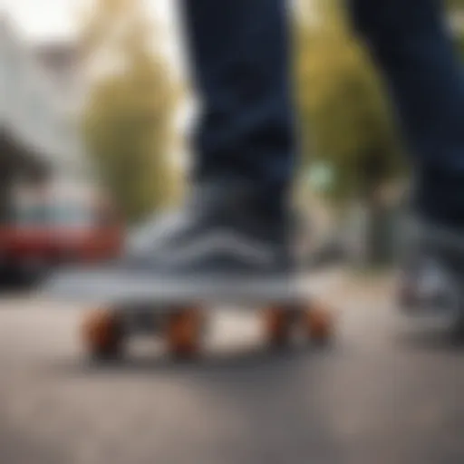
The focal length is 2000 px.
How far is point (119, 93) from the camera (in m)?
2.694
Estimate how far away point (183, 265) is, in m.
2.790
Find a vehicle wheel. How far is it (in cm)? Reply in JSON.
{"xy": [103, 334], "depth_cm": 261.6}
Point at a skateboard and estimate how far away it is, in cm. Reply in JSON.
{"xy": [196, 311], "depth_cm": 273.2}
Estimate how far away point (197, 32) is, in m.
2.601
